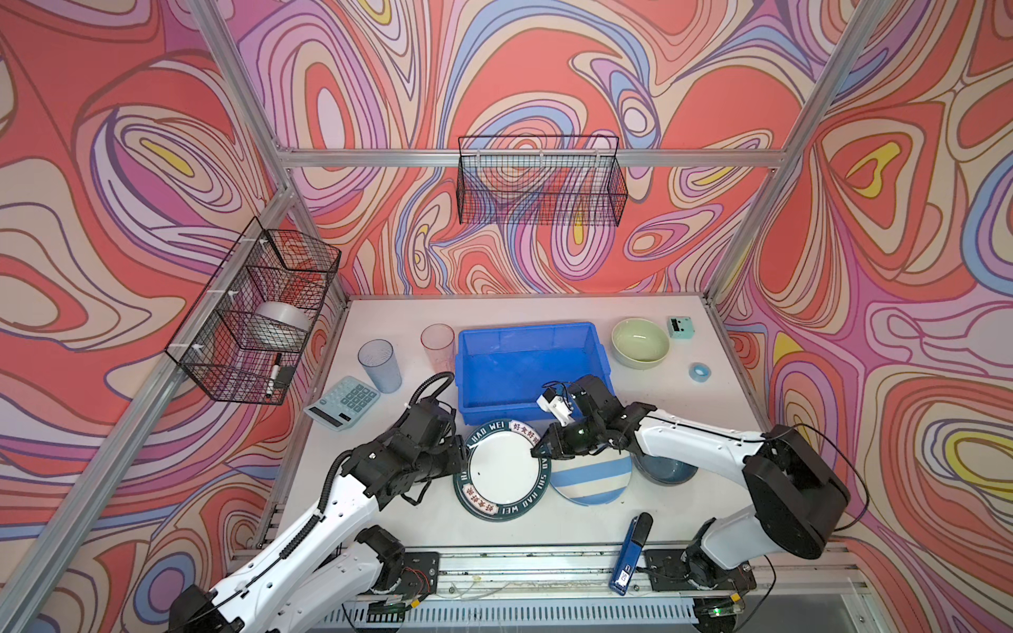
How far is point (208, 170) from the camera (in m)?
0.724
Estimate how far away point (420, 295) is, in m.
1.273
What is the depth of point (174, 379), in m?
0.612
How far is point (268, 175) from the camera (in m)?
0.914
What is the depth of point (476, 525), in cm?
79.8
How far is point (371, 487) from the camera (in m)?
0.505
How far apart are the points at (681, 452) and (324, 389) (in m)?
0.866
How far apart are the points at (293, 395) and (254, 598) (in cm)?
66.8
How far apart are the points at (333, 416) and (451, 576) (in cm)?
45.0
